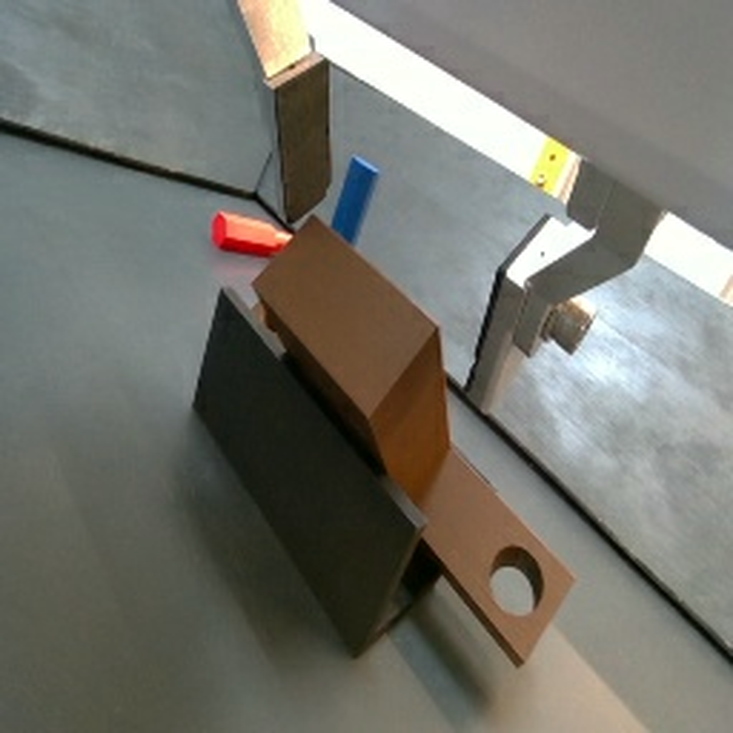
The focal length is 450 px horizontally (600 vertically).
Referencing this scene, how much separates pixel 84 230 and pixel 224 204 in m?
0.20

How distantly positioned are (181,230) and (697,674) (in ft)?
1.37

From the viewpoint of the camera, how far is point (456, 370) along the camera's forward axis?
39.1 centimetres

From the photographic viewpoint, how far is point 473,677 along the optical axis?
0.587 ft

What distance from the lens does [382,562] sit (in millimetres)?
152

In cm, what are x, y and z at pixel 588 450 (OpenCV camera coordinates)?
(17.7, 4.7, 34.2)

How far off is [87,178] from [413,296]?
289 millimetres

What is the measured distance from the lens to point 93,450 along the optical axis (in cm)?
17.2

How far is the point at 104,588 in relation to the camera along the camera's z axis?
0.452 feet

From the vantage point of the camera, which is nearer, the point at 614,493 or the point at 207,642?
the point at 207,642

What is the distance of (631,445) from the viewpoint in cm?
33.8

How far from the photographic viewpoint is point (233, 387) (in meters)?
0.20

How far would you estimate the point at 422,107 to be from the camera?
595mm

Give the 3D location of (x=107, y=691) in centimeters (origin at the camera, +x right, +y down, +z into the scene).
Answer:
(-6.7, 6.5, 11.9)

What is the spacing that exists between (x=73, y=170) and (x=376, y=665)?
36.5 cm

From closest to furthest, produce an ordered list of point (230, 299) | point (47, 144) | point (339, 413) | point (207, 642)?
point (207, 642)
point (339, 413)
point (230, 299)
point (47, 144)

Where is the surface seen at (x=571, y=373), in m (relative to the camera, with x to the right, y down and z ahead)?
(0.177, 0.002, 0.370)

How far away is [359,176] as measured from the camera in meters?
0.32

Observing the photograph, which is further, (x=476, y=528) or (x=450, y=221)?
(x=450, y=221)

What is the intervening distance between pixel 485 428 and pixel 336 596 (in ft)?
0.76

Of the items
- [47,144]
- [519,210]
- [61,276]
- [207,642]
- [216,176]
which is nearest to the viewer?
[207,642]

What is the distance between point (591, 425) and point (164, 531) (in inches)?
12.42

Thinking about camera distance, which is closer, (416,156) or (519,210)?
(519,210)
